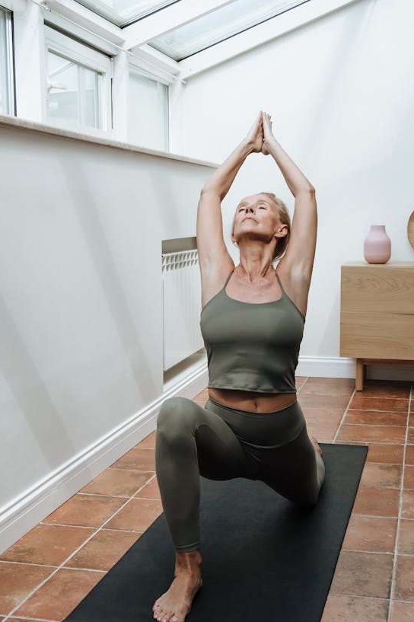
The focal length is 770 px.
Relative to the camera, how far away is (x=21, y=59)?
320 centimetres

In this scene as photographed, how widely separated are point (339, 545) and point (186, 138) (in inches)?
132

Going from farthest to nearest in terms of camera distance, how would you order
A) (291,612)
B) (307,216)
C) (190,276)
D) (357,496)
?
(190,276), (357,496), (307,216), (291,612)

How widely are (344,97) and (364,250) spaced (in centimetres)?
102

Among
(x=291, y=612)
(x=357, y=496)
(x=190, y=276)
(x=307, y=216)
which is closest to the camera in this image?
(x=291, y=612)

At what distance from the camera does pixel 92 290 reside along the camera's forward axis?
3093mm

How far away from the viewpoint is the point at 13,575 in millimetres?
2302

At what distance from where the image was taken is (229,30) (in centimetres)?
470

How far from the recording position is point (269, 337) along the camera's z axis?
2259 mm

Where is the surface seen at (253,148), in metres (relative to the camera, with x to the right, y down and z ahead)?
(0.15, -0.54, 2.50)

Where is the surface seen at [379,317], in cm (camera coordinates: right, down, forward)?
(100, 4, 443)

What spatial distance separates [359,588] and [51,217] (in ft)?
5.21

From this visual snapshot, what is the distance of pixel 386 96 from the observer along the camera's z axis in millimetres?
4749

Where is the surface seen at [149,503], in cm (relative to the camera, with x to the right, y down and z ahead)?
(-21, 70, 284)

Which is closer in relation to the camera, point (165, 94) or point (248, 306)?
point (248, 306)

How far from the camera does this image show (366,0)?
4.69m

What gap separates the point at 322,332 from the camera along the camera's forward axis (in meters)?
5.08

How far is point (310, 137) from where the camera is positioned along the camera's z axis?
4896 millimetres

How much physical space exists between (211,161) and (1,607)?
134 inches

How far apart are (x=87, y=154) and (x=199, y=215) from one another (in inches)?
30.6

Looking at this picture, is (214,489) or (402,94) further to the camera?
(402,94)

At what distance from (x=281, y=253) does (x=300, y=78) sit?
103 inches

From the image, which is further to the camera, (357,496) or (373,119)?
(373,119)
